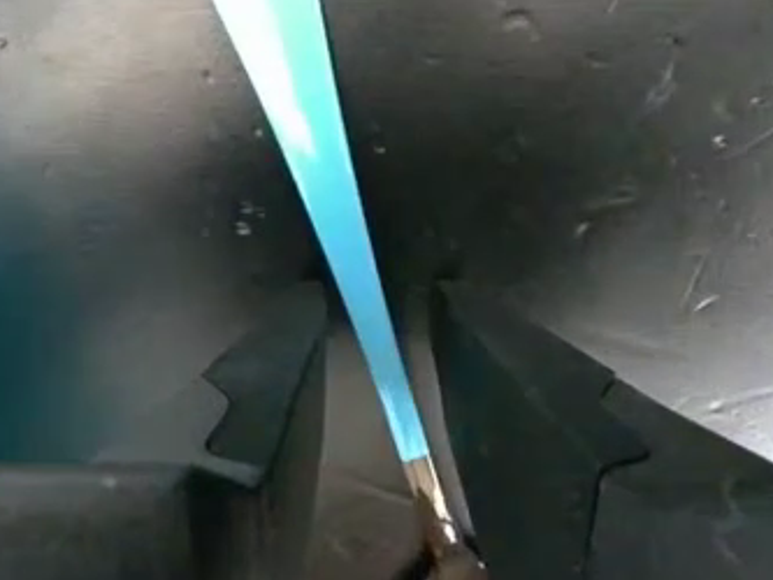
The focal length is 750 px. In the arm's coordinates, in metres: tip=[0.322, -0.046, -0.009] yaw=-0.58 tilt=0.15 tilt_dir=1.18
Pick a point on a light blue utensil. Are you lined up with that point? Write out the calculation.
Light blue utensil: pixel (300, 103)
Where the gripper would land: (377, 310)
Gap right in the picture ≈ -0.012 m
Gap up in the picture ≈ 0.031 m
Picture right, in the arm's axes = (cos(yaw), sin(yaw)) = (cos(-0.58), sin(-0.58)) = (0.836, -0.548)
Picture up, in the arm's axes = (-sin(yaw), cos(yaw)) = (0.548, 0.836)
Move = gap right × picture right + gap up × picture up = -0.012 × (0.836, -0.548) + 0.031 × (0.548, 0.836) = (0.007, 0.032) m
Goal = tip + move = (0.322, -0.046) + (0.007, 0.032) = (0.329, -0.014) m
Distance to move = √(0.007² + 0.032²) = 0.033 m
Lined up (within 0.02 m)? 0.033 ≥ 0.02, so no
